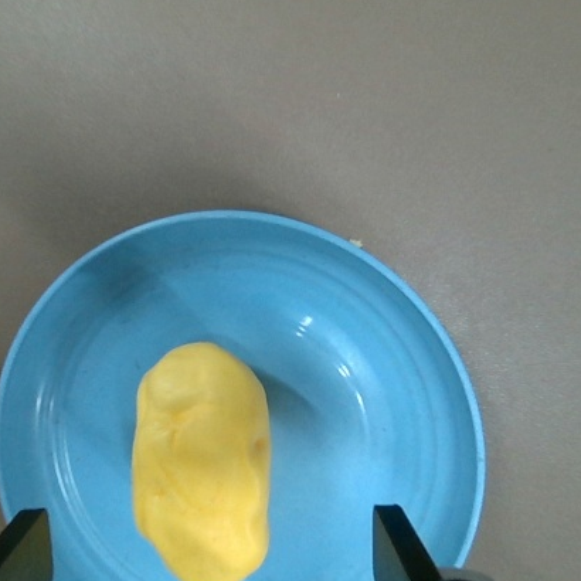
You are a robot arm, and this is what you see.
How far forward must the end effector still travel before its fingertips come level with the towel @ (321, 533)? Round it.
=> not in this picture
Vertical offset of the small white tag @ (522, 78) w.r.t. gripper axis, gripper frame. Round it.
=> not found
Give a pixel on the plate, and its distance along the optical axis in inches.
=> (387, 391), 9 inches
